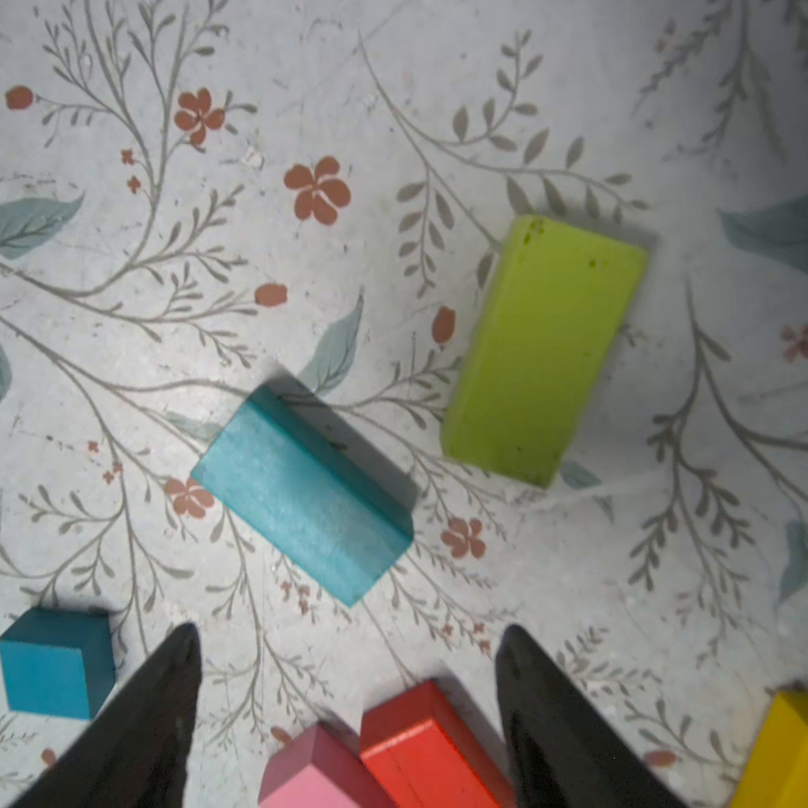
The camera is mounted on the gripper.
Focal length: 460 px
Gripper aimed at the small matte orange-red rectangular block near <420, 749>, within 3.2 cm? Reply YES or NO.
NO

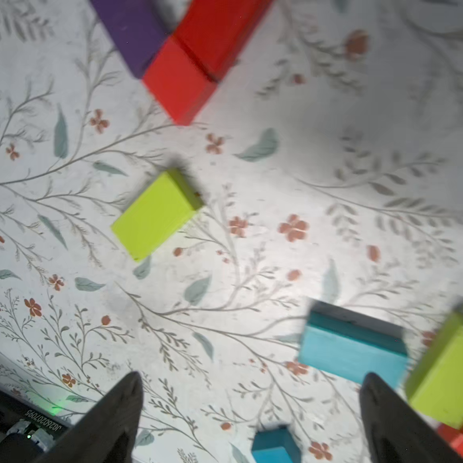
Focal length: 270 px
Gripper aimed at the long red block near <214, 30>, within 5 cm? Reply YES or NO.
NO

